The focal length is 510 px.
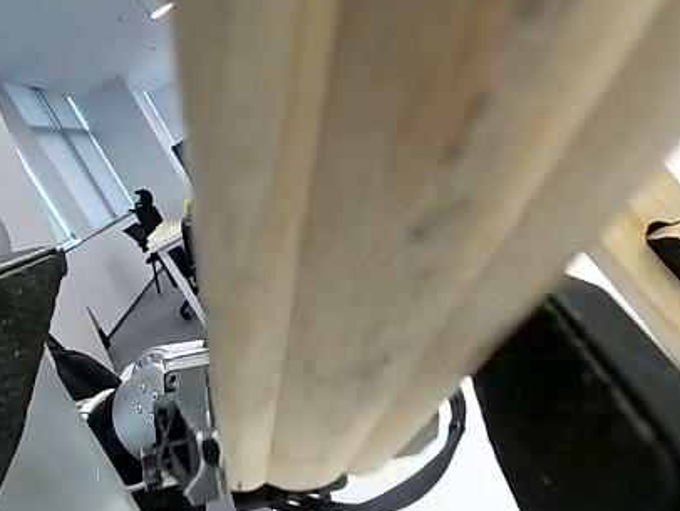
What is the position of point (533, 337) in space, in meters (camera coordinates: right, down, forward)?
(0.025, 0.011, 0.072)

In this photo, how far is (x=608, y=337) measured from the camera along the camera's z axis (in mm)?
67

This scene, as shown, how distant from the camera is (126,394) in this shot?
290mm

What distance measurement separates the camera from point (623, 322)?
0.234 feet

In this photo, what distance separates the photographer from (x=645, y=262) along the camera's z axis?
21.8cm

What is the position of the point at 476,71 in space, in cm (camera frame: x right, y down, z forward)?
(1.2, -1.7, 4.8)

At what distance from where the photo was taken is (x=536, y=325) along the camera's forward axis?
7.2 centimetres

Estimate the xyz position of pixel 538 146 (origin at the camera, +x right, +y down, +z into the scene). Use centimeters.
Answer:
(2.0, -1.1, 5.7)

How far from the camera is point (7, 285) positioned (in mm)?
73

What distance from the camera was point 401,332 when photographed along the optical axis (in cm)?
7.1

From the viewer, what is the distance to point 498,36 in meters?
0.047

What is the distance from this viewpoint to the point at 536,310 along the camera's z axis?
71 mm
